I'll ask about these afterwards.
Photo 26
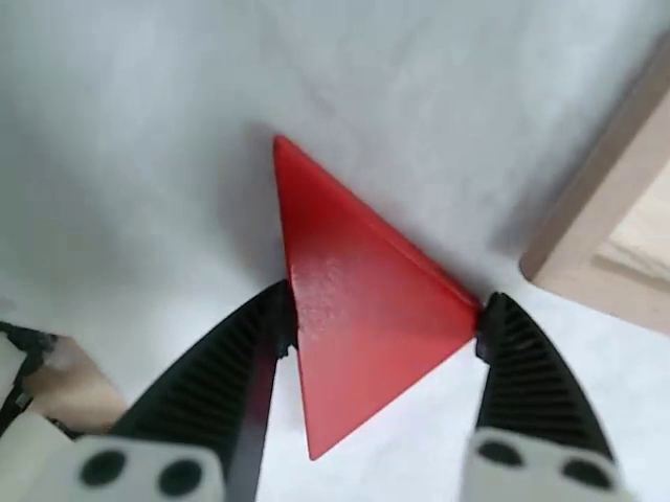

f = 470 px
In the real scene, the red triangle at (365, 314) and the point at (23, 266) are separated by 9.4 cm, point to point.
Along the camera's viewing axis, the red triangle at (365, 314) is 13.0 cm out.
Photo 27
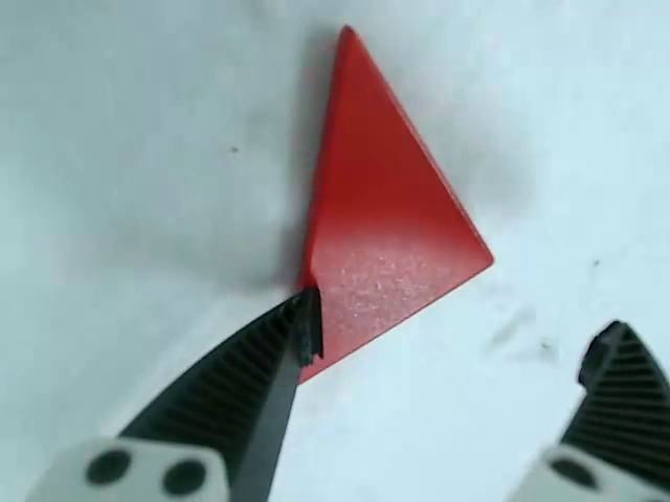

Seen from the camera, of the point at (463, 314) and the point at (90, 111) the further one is the point at (463, 314).
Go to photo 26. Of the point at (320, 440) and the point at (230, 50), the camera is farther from the point at (320, 440).
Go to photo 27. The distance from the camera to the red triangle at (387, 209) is 12.0 cm.
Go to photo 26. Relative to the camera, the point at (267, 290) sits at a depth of 12.5 cm.
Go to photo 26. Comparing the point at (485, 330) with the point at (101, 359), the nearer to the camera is the point at (485, 330).
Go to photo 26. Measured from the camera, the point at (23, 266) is 12.8 cm away.
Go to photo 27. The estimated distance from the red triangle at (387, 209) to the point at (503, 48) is 4.9 cm.
